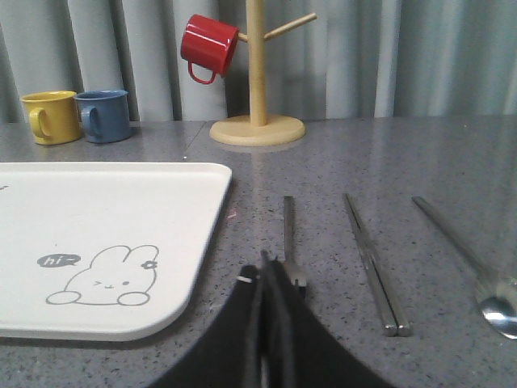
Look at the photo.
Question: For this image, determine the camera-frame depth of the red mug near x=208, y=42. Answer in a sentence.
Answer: The distance between the lens and the red mug near x=208, y=42 is 21.8in.

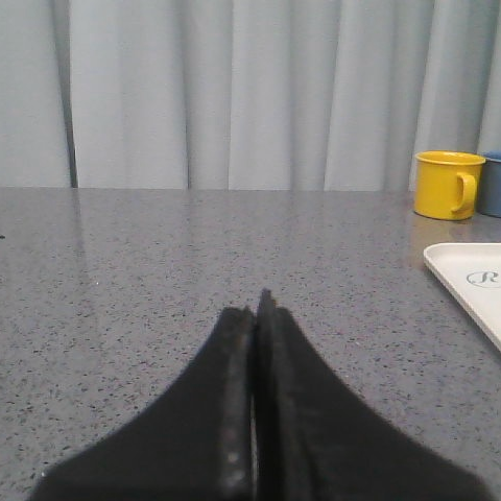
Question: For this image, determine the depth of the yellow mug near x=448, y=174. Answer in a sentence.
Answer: The distance between the lens and the yellow mug near x=448, y=174 is 22.5in.

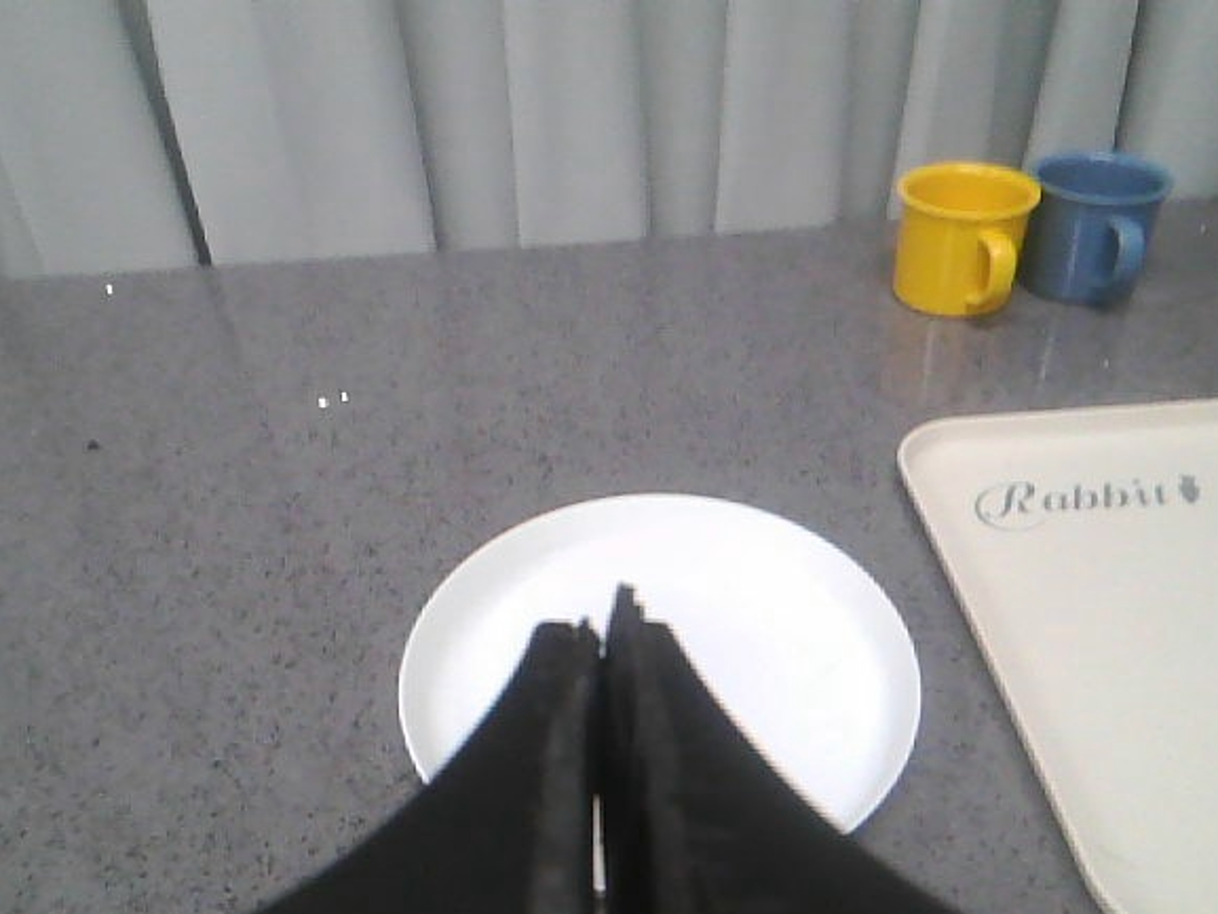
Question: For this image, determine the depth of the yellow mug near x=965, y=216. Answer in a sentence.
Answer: The distance between the lens and the yellow mug near x=965, y=216 is 22.1in.

